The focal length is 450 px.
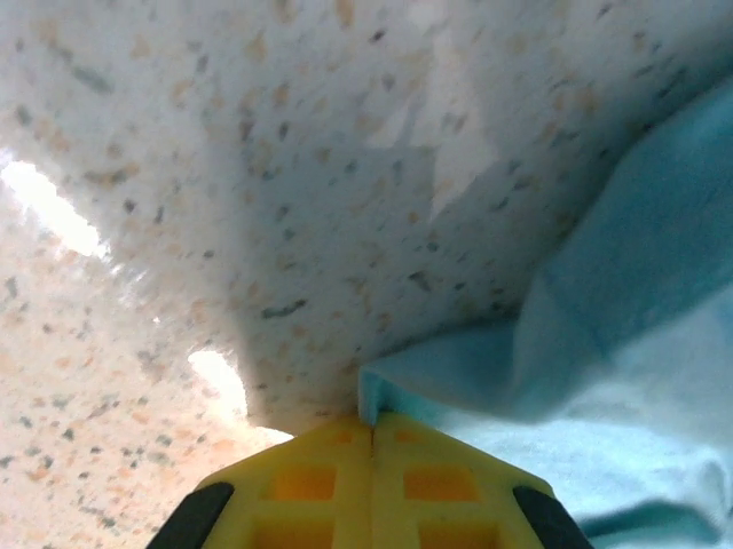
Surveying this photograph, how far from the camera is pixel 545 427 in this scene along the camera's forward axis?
93mm

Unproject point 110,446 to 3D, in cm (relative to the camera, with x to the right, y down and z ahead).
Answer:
(-4.9, 3.3, 8.5)

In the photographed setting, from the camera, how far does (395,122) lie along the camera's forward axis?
0.209ft

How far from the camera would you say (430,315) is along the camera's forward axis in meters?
0.08

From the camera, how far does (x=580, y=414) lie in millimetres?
92

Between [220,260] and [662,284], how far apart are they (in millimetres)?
74

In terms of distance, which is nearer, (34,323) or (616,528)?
(34,323)

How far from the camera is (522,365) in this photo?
8.1cm

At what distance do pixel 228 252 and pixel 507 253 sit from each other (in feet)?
0.15

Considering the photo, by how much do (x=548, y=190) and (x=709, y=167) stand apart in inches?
0.96

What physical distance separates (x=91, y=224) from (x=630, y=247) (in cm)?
8.5

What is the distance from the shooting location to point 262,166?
64 mm

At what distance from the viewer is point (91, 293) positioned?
0.228ft

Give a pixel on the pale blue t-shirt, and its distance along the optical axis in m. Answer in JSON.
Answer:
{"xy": [640, 343], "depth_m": 0.079}

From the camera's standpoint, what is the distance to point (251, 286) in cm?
7.3

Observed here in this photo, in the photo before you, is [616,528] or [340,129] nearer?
[340,129]

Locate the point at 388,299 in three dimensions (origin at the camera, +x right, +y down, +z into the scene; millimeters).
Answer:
(4, 4, 78)

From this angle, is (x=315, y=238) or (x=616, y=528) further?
(x=616, y=528)
